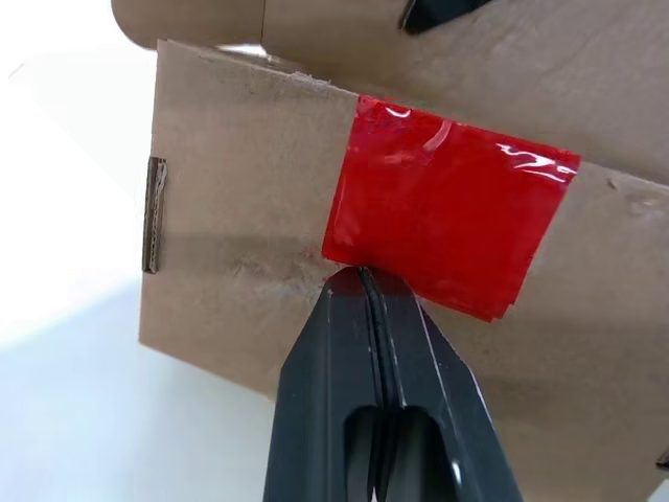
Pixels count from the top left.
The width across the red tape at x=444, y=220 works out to 4.4 cm.
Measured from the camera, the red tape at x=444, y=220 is 8.8 cm away.
